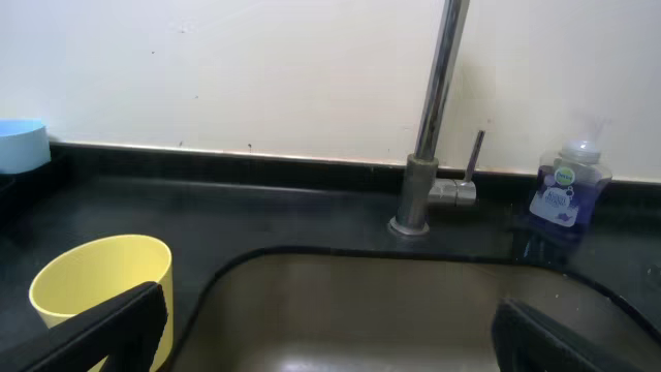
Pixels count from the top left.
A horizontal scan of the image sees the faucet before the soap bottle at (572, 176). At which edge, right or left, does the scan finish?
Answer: Right.
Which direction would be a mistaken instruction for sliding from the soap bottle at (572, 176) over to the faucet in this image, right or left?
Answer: Right.
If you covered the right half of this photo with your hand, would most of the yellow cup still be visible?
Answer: Yes.
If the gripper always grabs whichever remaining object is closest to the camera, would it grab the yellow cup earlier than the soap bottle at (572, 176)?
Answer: Yes.
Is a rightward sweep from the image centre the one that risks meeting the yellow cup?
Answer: No.
